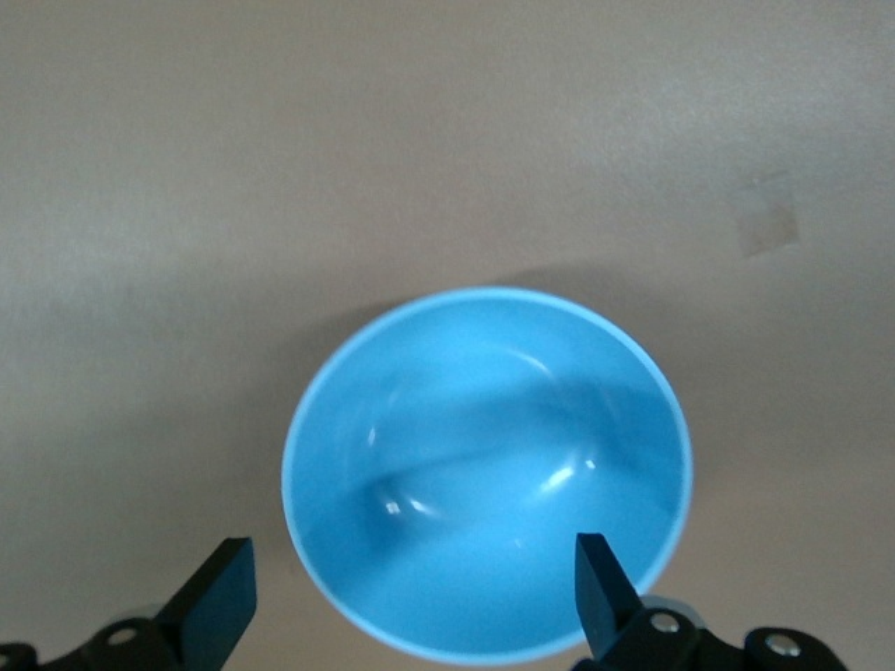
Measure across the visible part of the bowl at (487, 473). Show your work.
Real span ≈ 13.1 cm
Edge pixels: (328, 596), (645, 352)
Span in the image = √((645 - 328)² + (596 - 352)²) = 400 px
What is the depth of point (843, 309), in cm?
22.4
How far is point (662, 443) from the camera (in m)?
0.186
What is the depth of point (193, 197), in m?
0.206
